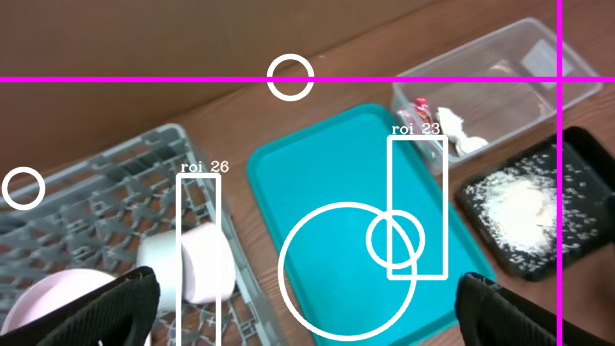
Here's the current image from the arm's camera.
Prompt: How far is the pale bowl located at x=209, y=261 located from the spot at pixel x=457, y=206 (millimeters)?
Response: approx. 428mm

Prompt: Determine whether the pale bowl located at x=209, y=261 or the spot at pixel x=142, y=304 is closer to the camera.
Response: the spot at pixel x=142, y=304

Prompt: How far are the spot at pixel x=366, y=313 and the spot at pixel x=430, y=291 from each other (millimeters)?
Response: approx. 110mm

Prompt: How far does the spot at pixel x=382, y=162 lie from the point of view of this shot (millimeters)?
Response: approx. 588mm

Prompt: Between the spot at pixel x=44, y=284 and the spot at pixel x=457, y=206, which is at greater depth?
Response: the spot at pixel x=457, y=206

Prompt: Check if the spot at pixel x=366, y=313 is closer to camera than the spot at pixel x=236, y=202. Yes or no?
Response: yes

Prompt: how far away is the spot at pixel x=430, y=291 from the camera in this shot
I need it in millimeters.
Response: approx. 502mm

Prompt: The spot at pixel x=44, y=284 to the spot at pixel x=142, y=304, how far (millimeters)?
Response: approx. 430mm

